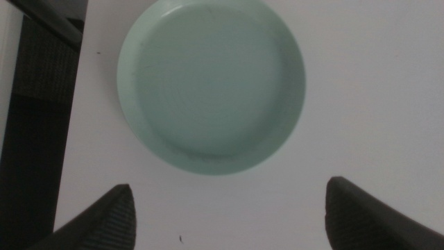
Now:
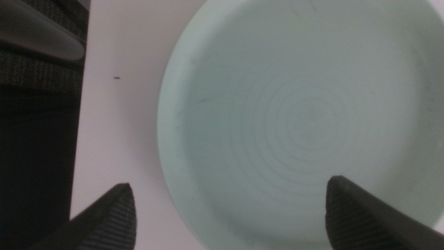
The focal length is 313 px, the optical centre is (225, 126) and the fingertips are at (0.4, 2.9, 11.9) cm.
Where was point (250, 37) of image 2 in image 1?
[176, 32]
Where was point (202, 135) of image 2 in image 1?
[147, 87]
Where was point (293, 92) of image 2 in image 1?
[202, 64]
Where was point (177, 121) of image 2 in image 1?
[131, 78]
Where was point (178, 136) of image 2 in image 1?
[132, 87]
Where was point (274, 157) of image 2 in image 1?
[191, 102]
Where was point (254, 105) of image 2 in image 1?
[178, 71]
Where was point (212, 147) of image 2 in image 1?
[153, 95]
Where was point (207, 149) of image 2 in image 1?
[150, 96]
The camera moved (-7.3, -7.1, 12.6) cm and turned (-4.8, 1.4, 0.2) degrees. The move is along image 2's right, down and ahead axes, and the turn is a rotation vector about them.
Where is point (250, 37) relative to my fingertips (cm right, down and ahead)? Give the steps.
Same point in image 1: (176, 32)
Lens distortion: small
Without the rotation = (176, 32) rotated by (4.8, -1.4, -0.2) degrees = (166, 2)
Disparity in x = 166 - 250 = -84 px
Pixels from centre = 166 - 225 = -59 px
Depth = (focal length * move right - pixels from centre * move ahead) / disparity = (313 * (-7.3) - (-59) * 12.6) / (-84) = (-2284.9 - (-743.4)) / (-84) = -1541.5 / (-84) = 18.4 cm
Right of the camera = (x - centre x) * depth / focal length = (250 - 225) * 18.4 / 313 = 1.5 cm
Down from the camera = (y - centre y) * depth / focal length = (37 - 126) * 18.4 / 313 = -5.2 cm
From the fingertips = (right, down, depth) - fingertips = (1.5, -5.2, 18.4) - (0.4, 2.9, 11.9) = (1.1, -8.1, 6.5) cm
Is that point where the fingertips would close? no
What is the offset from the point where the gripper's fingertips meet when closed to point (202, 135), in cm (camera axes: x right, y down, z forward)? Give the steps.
Same point in image 1: (147, 87)
Lens distortion: small
Without the rotation = (147, 87) rotated by (4.8, -1.4, -0.2) degrees = (137, 60)
Disparity in y = 60 - 135 = -75 px
Pixels from centre = 60 - 126 = -66 px
Depth = (focal length * move down - pixels from centre * move ahead) / disparity = (313 * (-7.1) - (-66) * 12.6) / (-75) = (-2222.3 - (-831.6)) / (-75) = -1390.7 / (-75) = 18.5 cm
Right of the camera = (x - centre x) * depth / focal length = (202 - 225) * 18.5 / 313 = -1.4 cm
Down from the camera = (y - centre y) * depth / focal length = (135 - 126) * 18.5 / 313 = 0.5 cm
From the fingertips = (right, down, depth) - fingertips = (-1.4, 0.5, 18.5) - (0.4, 2.9, 11.9) = (-1.8, -2.4, 6.6) cm
Is that point where the fingertips would close? no
